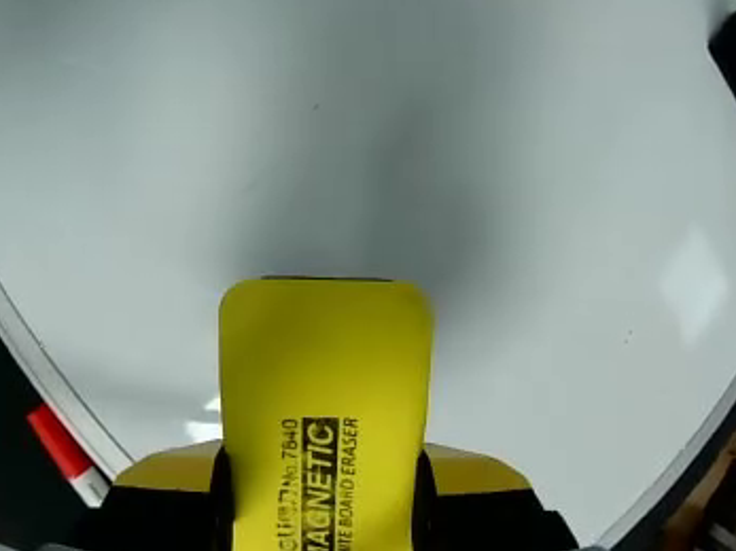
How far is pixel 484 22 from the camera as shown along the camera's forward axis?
0.175 metres

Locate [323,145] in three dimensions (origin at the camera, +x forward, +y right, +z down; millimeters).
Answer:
(169, -17, -51)

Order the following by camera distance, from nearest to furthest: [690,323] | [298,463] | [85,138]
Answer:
[298,463] → [85,138] → [690,323]

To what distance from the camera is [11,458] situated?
0.157 metres

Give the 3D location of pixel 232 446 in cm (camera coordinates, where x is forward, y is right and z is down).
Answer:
(8.8, -2.8, 3.7)

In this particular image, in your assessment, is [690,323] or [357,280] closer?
[357,280]

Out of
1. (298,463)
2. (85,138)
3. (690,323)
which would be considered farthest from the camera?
(690,323)

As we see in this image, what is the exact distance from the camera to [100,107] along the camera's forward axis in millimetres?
156

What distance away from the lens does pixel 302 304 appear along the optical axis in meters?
0.092

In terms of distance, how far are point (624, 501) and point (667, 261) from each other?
133 mm

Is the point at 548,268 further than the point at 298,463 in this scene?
Yes

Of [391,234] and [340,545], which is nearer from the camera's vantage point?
[340,545]

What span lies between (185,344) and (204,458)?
8.9 cm

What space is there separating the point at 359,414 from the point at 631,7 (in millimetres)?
252

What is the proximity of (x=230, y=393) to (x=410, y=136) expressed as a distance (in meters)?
0.126

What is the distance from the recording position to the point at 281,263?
169mm

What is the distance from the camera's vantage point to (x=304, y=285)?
0.092 m

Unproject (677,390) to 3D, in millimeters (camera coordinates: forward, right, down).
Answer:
(199, 173, 65)

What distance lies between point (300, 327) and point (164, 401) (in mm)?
110

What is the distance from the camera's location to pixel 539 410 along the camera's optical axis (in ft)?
0.614

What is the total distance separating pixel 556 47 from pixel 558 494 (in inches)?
8.56

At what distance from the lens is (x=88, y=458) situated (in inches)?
6.34

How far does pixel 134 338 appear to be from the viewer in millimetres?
163
